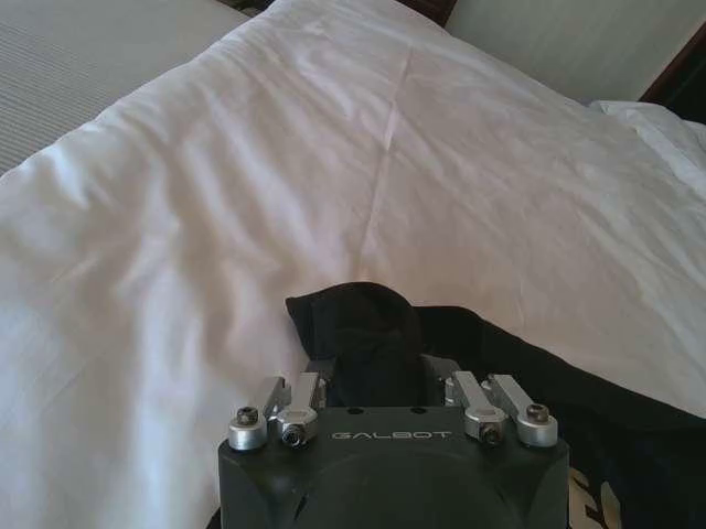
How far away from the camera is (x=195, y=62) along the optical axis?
577 millimetres

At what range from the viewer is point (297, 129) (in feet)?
1.734

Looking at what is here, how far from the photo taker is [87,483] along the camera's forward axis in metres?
0.209

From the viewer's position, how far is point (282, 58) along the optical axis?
70.1 cm

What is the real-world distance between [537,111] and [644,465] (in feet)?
2.942

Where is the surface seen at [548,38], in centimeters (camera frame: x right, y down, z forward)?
(132.9, -158.7, 293.9)

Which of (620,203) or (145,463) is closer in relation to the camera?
(145,463)

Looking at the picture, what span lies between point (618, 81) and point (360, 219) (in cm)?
346.3

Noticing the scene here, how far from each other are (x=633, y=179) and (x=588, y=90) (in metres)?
2.734

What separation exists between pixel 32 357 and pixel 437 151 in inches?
21.22

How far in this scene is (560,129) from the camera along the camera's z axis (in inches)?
38.27

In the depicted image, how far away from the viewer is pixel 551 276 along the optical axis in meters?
0.509

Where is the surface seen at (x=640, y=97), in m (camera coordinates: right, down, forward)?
(2.031, -1.228, 3.054)

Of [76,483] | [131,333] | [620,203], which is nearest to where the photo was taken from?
[76,483]

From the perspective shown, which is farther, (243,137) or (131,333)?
(243,137)

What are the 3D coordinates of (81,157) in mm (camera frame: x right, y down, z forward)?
(-230, -96, 365)

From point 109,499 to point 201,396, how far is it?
0.064 metres

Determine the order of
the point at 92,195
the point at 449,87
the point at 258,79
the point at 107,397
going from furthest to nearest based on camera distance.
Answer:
the point at 449,87, the point at 258,79, the point at 92,195, the point at 107,397

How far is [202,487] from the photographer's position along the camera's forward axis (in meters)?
0.215

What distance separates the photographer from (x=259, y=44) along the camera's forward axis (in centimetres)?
71.1

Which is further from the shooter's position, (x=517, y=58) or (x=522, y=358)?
(x=517, y=58)

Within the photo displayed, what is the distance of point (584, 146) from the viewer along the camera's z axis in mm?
940

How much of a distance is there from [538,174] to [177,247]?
613 millimetres
